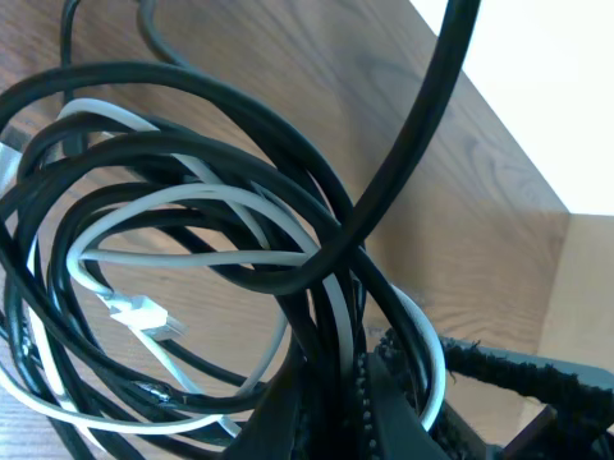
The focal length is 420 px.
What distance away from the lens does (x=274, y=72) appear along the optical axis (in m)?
0.359

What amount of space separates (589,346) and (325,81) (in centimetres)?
74.3

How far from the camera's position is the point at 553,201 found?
802 millimetres

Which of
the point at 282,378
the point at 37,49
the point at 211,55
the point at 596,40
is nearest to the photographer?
the point at 282,378

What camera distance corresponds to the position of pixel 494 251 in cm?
65.5

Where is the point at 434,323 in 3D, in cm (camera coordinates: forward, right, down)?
(56.5, 17.7, 13.0)

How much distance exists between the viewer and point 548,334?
0.828 meters

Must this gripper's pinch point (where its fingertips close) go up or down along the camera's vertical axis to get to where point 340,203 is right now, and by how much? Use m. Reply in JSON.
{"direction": "up", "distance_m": 0.040}

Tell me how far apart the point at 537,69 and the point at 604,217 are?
501 mm

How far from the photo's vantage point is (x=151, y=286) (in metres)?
0.314

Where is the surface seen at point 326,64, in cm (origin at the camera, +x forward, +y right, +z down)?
(39.3, 1.9, -15.7)

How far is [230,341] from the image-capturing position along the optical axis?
0.362m

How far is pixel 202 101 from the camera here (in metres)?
0.321

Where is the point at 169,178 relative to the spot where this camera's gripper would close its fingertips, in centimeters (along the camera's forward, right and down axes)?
(0.5, -3.8, -4.6)

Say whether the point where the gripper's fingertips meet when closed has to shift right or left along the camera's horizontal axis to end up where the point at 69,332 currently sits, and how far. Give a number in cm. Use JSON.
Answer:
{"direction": "left", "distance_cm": 7.6}

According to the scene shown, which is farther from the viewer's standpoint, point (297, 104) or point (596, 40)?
point (596, 40)

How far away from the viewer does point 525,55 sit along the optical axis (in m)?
0.476

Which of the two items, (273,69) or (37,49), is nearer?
(37,49)

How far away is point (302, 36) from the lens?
0.373 m

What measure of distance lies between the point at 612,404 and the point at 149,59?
319mm

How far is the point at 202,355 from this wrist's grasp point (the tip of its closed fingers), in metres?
0.275

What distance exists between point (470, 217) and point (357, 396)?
57.1 cm

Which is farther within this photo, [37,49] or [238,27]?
[238,27]

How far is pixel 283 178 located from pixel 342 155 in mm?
341

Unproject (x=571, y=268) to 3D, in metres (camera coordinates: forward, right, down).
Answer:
(0.836, 0.558, 0.083)

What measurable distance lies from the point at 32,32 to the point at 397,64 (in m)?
0.339

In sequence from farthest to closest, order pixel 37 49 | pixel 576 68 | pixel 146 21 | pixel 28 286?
1. pixel 576 68
2. pixel 146 21
3. pixel 37 49
4. pixel 28 286
